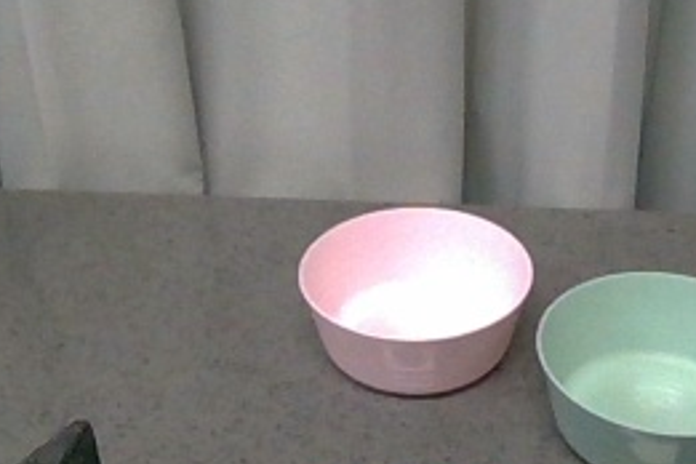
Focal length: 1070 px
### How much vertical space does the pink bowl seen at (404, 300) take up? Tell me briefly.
Its top is 45 mm up.

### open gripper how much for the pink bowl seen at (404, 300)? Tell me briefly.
112 mm or so.

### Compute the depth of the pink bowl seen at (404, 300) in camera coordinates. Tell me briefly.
599 mm, roughly.

